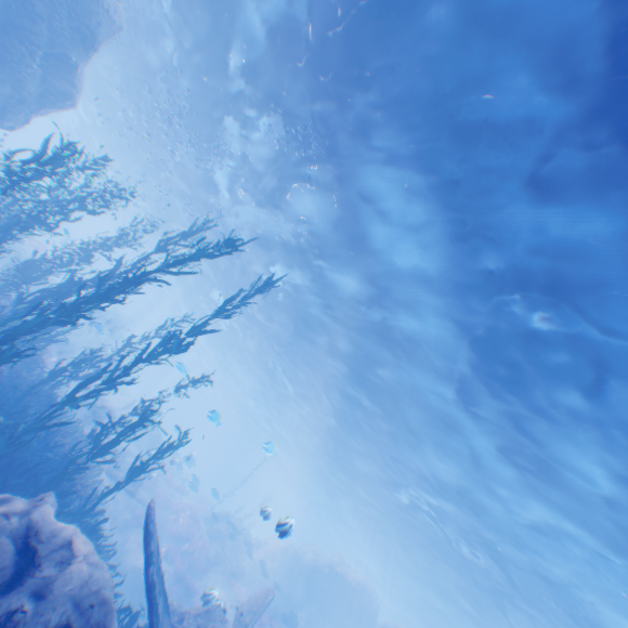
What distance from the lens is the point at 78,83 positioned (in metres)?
12.8

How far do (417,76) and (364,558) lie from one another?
47729 mm

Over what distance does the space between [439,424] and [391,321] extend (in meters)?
5.45

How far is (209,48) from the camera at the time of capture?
14389 mm

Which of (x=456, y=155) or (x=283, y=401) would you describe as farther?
(x=283, y=401)

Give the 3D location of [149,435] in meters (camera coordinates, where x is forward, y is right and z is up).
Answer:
(27.96, -13.15, -9.80)

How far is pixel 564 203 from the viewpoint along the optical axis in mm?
7623

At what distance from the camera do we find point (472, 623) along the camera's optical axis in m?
24.9

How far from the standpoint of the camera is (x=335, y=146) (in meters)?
11.9

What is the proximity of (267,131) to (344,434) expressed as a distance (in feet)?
65.5

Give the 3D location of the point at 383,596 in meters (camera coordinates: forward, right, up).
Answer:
(43.58, 8.89, -35.82)

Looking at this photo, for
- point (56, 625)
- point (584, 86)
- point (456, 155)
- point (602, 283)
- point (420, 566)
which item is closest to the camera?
point (56, 625)

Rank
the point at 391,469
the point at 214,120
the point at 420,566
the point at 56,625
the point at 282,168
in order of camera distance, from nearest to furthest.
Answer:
the point at 56,625, the point at 282,168, the point at 214,120, the point at 391,469, the point at 420,566

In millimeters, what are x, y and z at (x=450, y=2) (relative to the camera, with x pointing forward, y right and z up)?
(7386, 2925, 6632)

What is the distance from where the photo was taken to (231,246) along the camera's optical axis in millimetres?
9315

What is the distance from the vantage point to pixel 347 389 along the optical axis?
21.0m

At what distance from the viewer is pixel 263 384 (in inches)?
1389

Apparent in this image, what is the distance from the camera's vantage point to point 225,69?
14301 millimetres

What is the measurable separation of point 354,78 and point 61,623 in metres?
13.1

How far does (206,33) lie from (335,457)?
94.9 feet

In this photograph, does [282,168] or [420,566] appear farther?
[420,566]

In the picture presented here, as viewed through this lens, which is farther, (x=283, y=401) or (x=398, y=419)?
(x=283, y=401)

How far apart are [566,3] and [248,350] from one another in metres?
30.3
